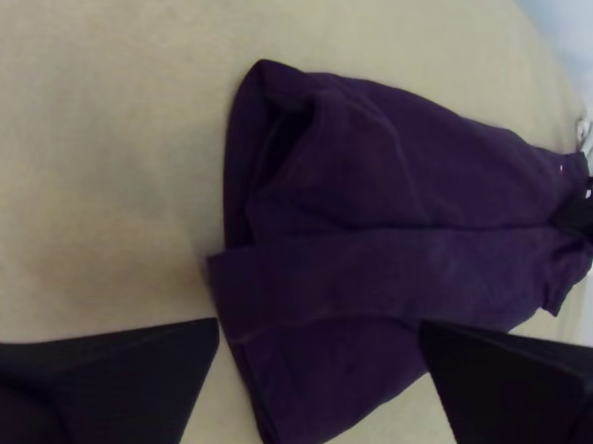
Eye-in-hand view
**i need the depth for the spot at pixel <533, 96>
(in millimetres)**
Roughly 348 millimetres

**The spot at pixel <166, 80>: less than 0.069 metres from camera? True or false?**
False

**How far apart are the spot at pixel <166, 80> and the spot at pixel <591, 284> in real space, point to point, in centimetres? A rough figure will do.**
Roughly 108 centimetres

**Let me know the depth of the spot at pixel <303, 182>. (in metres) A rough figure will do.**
Roughly 0.14 metres

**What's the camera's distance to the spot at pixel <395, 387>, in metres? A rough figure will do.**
Roughly 0.19 metres

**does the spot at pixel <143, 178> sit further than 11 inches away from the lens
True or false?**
False

